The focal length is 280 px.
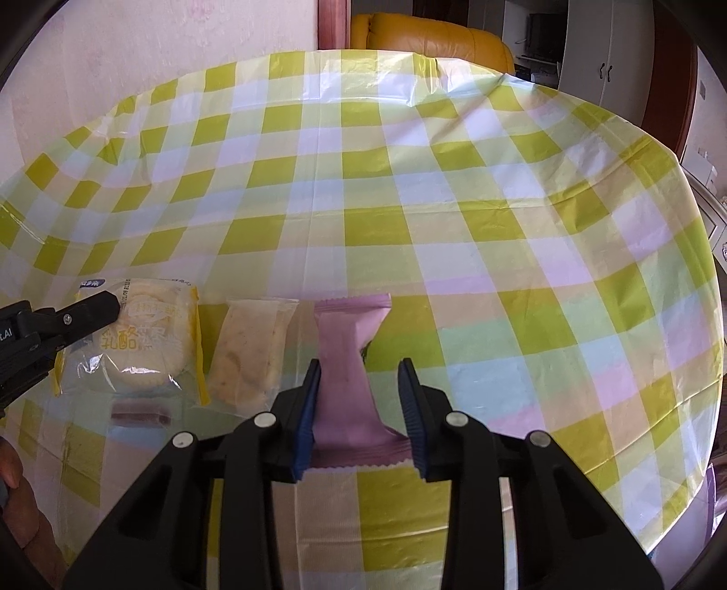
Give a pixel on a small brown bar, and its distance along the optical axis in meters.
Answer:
(140,415), 0.117 meters

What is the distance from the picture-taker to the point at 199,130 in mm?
311

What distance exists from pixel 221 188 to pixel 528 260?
33.2 centimetres

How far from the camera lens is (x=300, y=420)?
0.08 meters

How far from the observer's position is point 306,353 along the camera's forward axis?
0.16m

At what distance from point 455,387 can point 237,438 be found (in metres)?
0.12

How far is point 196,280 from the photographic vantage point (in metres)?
0.20

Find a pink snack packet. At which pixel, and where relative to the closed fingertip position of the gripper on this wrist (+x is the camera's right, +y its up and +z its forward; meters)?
(347, 363), offset (-0.007, 0.013, -0.029)

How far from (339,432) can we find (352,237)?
6.81 inches

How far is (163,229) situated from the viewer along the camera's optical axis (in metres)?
0.25

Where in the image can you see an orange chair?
[432,41]

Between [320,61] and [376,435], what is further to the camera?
[320,61]

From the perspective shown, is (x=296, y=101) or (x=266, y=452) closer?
(x=266, y=452)

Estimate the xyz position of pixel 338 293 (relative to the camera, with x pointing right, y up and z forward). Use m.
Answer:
(-0.016, 0.004, 0.191)

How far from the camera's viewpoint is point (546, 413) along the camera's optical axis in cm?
13.2

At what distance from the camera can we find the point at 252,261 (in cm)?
21.2

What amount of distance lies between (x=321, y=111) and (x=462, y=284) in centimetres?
31.6

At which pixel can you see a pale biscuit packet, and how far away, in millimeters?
(252, 349), 142 millimeters

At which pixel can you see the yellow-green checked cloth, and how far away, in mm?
[409, 204], 257 mm

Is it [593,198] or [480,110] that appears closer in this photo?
[593,198]

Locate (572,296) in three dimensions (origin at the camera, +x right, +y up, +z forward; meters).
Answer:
(0.176, 0.002, 0.186)

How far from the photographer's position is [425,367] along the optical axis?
15.6cm
